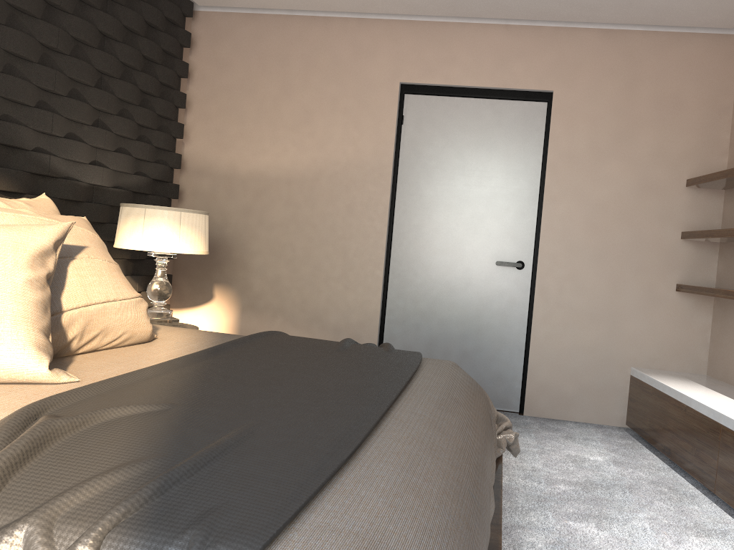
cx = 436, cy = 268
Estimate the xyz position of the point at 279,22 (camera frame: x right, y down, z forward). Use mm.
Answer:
(-1049, -1656, 4237)

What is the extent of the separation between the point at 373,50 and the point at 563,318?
2145 mm

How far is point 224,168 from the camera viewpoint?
14.1ft

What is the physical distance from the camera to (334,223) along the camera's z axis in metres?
4.21

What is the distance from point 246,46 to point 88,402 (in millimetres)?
3540

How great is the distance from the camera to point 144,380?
1.47 m

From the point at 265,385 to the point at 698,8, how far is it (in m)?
3.27

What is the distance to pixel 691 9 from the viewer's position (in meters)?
3.58

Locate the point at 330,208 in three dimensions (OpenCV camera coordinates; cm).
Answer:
(-71, -41, 421)

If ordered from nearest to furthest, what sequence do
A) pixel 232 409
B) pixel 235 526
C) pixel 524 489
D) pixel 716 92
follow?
pixel 235 526
pixel 232 409
pixel 524 489
pixel 716 92

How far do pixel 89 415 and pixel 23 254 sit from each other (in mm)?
564

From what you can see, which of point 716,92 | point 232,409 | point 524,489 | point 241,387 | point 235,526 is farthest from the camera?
point 716,92

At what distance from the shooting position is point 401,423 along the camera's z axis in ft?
4.87

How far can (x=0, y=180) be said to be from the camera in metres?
2.71

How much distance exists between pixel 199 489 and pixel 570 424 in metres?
3.28

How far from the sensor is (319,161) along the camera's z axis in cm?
422

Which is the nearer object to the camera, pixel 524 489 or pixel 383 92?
pixel 524 489

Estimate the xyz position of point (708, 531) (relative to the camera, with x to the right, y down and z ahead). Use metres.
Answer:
(1.07, 1.03, 2.47)

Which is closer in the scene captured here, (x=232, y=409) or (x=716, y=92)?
(x=232, y=409)

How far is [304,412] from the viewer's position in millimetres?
1361

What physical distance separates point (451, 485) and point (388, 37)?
3492mm

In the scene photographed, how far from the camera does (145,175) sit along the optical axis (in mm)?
3833

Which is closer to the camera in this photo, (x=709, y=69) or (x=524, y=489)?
(x=524, y=489)
